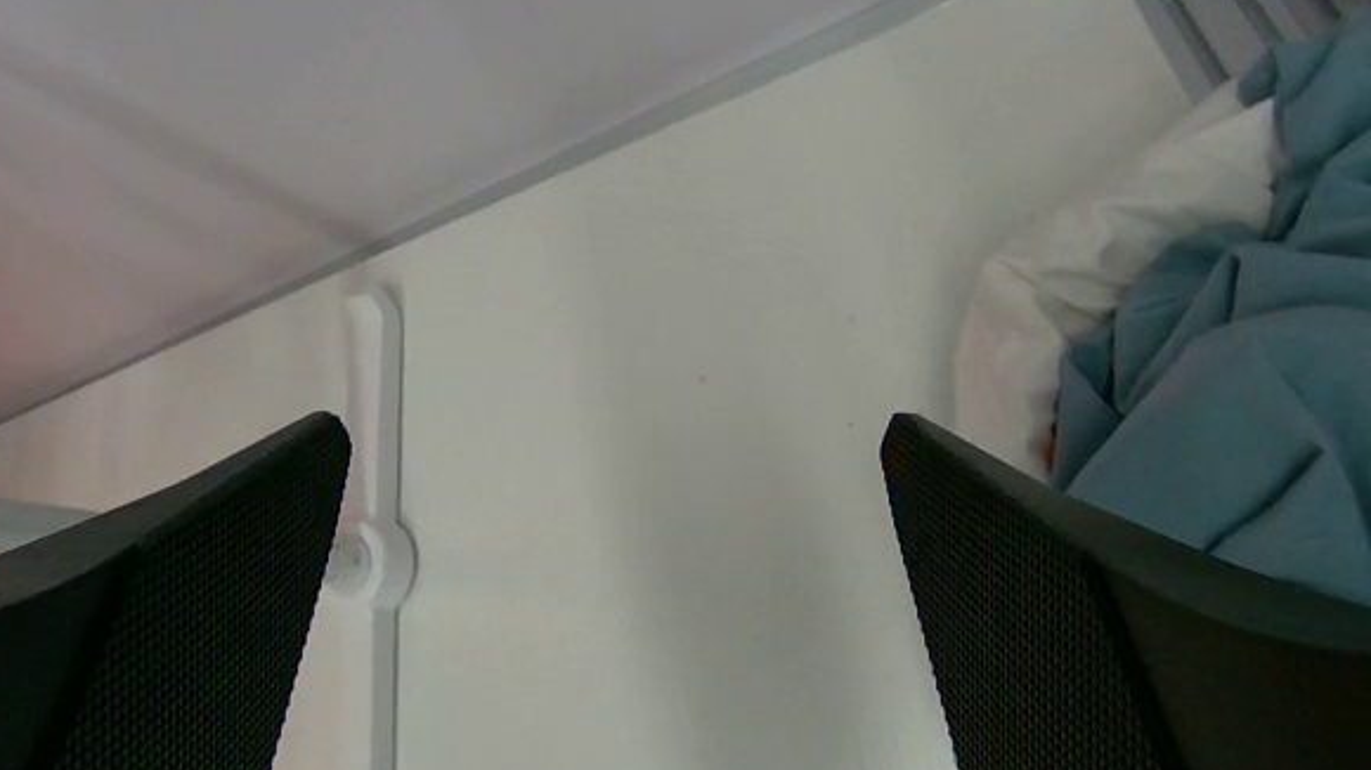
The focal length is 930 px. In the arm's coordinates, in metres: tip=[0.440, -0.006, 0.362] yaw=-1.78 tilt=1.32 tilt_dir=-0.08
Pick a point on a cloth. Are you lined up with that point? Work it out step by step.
Cloth: at (1216, 405)
Where the gripper would land, going straight down: (943, 604)
Offset right in the image ≈ 0.106 m
Offset up in the image ≈ 0.036 m
Image right, in the arm's axes = (cos(yaw), sin(yaw)) = (cos(-1.78), sin(-1.78)) = (-0.208, -0.978)
Image up, in the arm's axes = (-sin(yaw), cos(yaw)) = (0.978, -0.208)
Move = offset right × image right + offset up × image up = 0.106 × (-0.208, -0.978) + 0.036 × (0.978, -0.208) = (0.013, -0.111) m
Goal = tip + move = (0.440, -0.006) + (0.013, -0.111) = (0.453, -0.117) m
Length of the move = √(0.013² + (-0.111)²) = 0.112 m
Lined up (within 0.02 m)? 0.112 ≥ 0.02, so no
